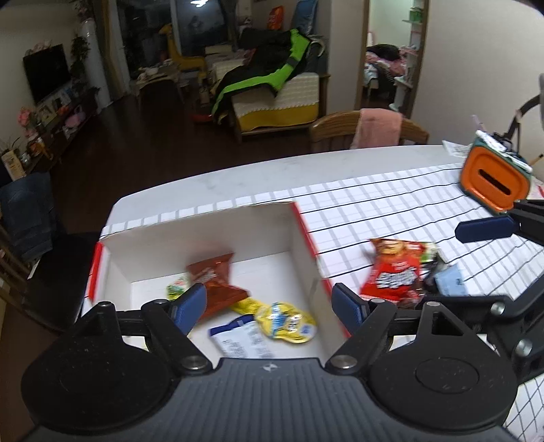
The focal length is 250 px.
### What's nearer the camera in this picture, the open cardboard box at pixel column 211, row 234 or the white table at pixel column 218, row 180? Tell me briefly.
The open cardboard box is closer to the camera.

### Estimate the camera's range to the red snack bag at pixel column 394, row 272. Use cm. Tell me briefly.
33.3 centimetres from the camera.

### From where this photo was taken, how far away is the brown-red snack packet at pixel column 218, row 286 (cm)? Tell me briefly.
31.0 centimetres or so.

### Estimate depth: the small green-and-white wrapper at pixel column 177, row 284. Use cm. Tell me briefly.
That's 35.5 centimetres.

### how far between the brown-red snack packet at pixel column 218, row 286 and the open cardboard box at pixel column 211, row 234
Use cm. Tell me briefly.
Just about 7.4 centimetres.

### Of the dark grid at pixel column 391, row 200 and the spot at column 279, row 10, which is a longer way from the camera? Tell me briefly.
I think the spot at column 279, row 10.

